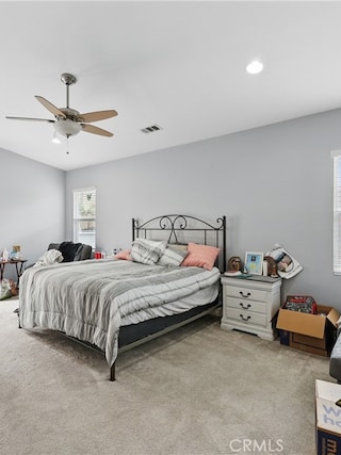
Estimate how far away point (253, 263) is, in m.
3.818
